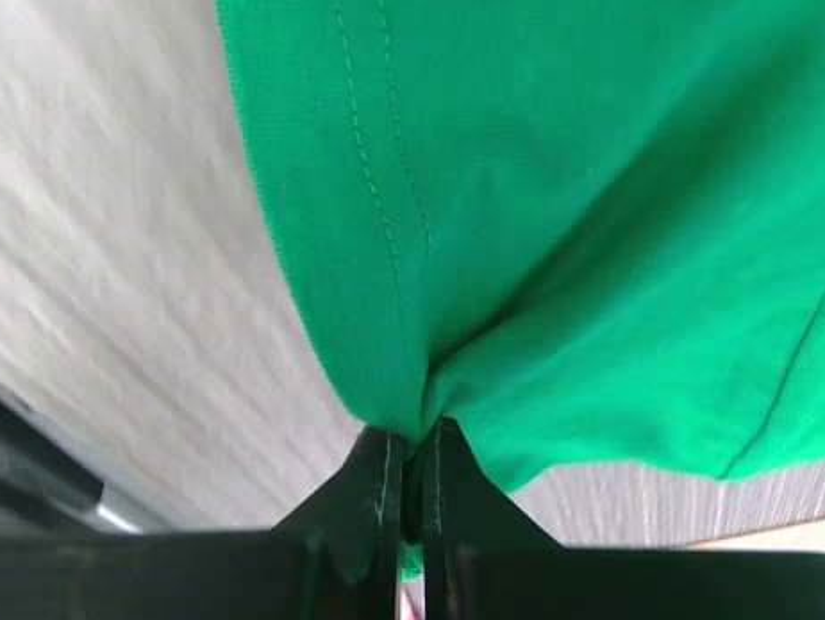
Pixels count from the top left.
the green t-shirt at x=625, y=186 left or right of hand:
Right
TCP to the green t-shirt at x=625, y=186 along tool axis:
2.9 centimeters
